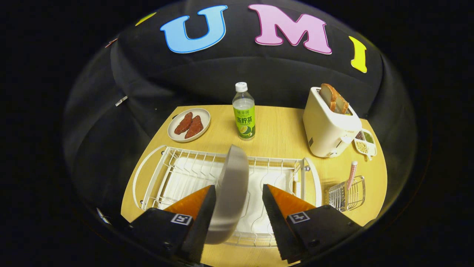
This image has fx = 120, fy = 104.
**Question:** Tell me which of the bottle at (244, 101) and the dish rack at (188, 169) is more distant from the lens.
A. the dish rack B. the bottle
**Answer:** A

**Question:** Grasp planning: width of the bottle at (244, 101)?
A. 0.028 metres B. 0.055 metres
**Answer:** B

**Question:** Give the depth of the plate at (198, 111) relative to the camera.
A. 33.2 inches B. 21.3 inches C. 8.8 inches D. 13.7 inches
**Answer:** B

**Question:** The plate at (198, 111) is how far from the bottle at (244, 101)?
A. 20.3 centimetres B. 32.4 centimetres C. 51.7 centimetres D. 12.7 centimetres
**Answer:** B

